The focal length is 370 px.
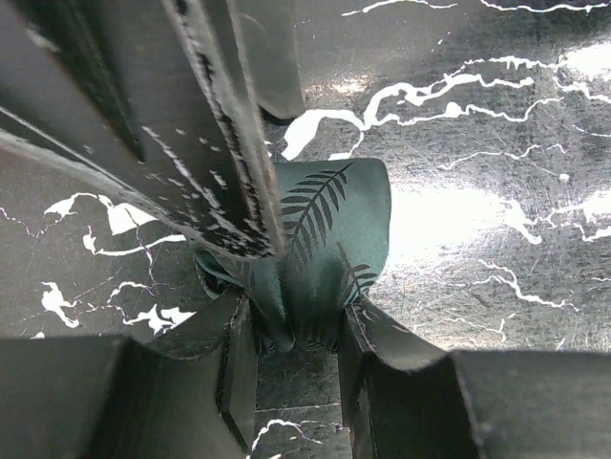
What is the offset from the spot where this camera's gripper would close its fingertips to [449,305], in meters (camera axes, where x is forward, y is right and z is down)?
(0.017, 0.066, 0.013)

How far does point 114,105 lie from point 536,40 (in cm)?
19.2

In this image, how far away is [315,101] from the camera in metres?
0.170

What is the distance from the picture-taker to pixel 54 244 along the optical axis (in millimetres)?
165

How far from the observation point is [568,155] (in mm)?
171

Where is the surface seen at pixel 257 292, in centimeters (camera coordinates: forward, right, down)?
(11.0, -1.5, 1.7)

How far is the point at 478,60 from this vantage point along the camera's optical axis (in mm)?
173

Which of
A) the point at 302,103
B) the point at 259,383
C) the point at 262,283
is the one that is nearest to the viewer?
the point at 259,383

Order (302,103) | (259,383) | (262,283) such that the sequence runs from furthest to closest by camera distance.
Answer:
(302,103)
(262,283)
(259,383)

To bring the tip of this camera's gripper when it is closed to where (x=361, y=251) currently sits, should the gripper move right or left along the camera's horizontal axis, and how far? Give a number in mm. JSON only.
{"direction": "right", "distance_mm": 19}

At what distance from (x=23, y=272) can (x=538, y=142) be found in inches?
9.51

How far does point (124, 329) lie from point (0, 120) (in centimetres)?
11.9

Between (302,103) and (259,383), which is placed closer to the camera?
(259,383)

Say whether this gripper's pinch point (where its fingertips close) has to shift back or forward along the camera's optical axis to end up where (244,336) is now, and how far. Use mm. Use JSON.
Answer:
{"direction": "back", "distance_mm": 67}

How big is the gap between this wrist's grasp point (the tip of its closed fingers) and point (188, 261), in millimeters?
53

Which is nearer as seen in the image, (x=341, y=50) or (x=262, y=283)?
(x=262, y=283)

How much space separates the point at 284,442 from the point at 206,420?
130 mm

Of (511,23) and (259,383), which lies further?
(511,23)

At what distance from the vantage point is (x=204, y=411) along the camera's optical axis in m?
0.049

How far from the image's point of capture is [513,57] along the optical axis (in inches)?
6.82

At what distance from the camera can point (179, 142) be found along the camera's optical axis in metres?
0.067

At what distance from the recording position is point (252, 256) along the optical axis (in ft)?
0.289

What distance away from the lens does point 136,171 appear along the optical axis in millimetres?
72

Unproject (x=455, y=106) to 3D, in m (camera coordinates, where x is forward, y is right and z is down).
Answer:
(0.171, 0.069, -0.058)

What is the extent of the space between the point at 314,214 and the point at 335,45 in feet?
0.326

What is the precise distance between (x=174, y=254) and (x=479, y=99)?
157 millimetres

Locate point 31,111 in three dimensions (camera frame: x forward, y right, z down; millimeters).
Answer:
(64, -48, -21)
